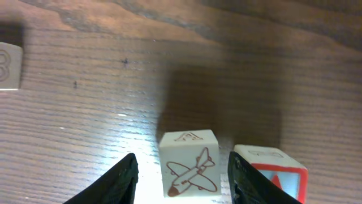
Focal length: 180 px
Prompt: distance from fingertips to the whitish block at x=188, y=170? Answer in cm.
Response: 0.5 cm.

